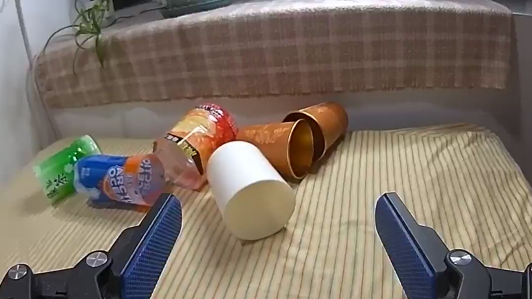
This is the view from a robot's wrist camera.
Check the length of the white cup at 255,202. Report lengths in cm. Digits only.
11
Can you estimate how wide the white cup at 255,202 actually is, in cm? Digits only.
7
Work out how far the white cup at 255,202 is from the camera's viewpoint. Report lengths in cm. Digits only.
28
